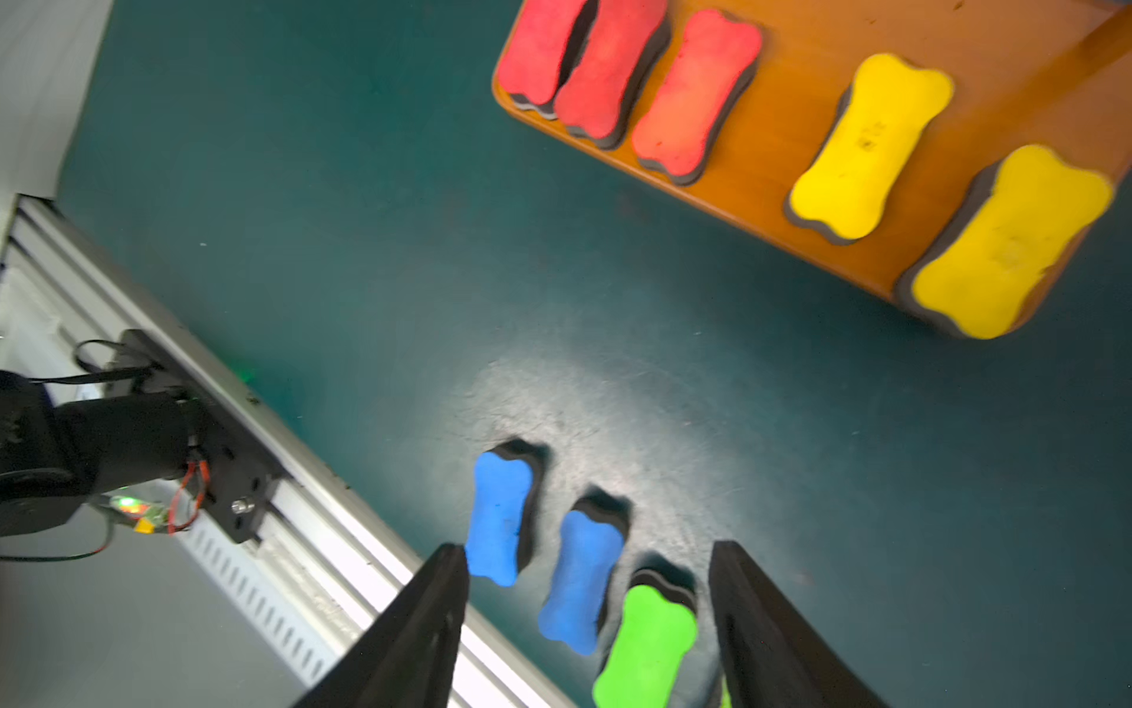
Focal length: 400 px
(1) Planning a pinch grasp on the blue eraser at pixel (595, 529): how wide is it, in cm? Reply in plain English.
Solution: To fit around the blue eraser at pixel (595, 529), the fingers should spread 3.0 cm.
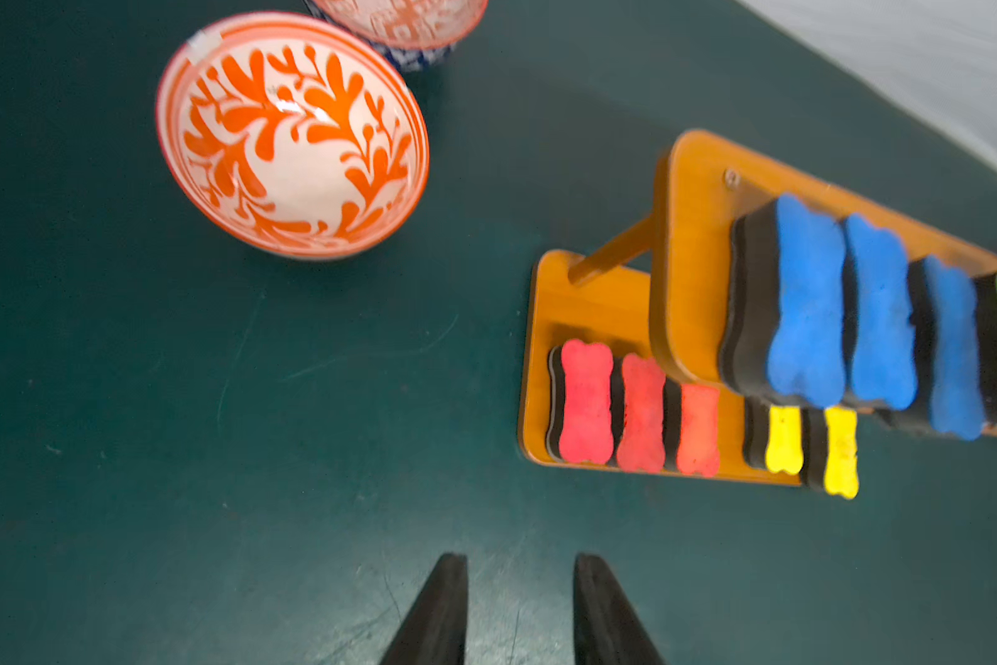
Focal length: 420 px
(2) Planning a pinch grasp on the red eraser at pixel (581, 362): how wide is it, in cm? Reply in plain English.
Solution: To fit around the red eraser at pixel (581, 362), the fingers should spread 3.7 cm.
